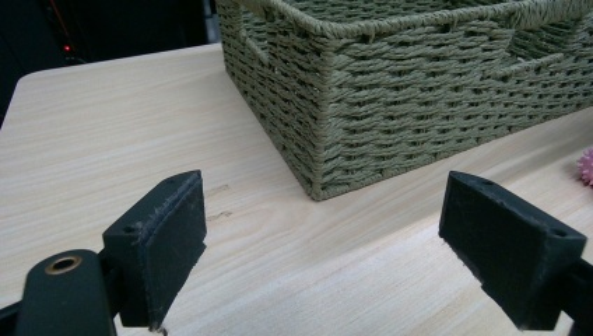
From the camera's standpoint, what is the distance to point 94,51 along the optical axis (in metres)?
1.058

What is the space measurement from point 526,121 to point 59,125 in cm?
46.4

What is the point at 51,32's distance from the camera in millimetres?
864

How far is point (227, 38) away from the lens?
34.0 centimetres

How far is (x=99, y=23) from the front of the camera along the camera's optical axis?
1.018 meters

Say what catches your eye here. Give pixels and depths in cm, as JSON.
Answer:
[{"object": "woven olive-green basket", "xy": [420, 97], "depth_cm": 21.2}]

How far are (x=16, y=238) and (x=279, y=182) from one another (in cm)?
18.6

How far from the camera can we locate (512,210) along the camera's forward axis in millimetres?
74

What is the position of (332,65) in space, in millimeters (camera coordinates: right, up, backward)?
(20, 57, -169)

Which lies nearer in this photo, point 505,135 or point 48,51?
point 505,135

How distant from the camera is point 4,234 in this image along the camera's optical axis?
0.209m

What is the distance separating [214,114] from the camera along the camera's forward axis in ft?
1.046

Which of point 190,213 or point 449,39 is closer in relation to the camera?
point 190,213

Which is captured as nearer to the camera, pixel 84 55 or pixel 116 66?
pixel 116 66

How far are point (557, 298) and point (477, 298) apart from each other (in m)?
0.127

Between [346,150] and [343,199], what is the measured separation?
43 mm

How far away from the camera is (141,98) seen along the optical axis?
1.115 feet

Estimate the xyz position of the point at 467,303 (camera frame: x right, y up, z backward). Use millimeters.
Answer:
(100, -79, -176)
